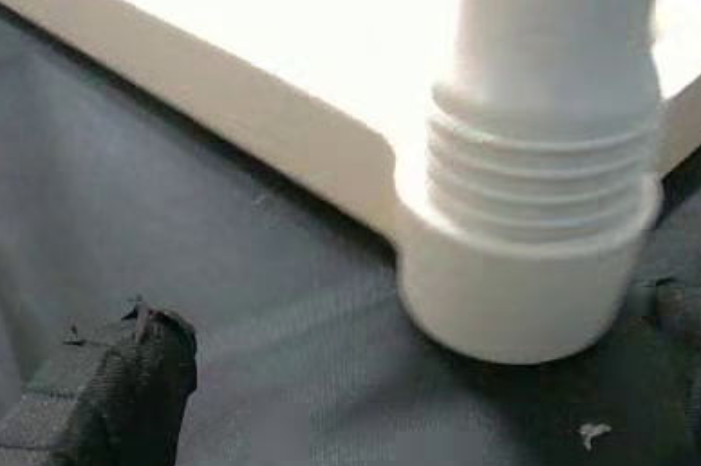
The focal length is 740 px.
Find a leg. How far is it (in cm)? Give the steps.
Position in the image: (548, 161)
Edges: (449, 70), (659, 104)
Apparent size = √((659 − 449)² + (104 − 70)²) = 213 px
Physical size ≈ 3.7 cm
Distance from the camera = focal length × physical size ÷ apparent size = 740 × 3.7 ÷ 213 = 12.9 cm
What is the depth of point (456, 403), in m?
0.153
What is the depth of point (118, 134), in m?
0.235
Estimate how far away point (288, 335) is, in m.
0.168
